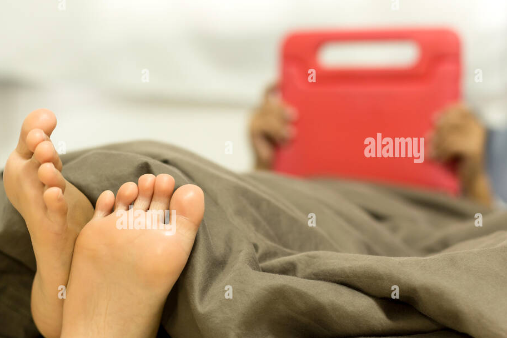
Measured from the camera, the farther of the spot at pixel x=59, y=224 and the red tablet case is the red tablet case.
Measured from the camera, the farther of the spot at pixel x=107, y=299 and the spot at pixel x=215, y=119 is the spot at pixel x=215, y=119.
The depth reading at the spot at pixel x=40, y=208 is 54.9 cm.
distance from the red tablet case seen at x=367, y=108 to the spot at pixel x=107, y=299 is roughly 68.0 cm
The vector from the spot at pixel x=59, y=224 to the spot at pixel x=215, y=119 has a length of 97.4 cm.
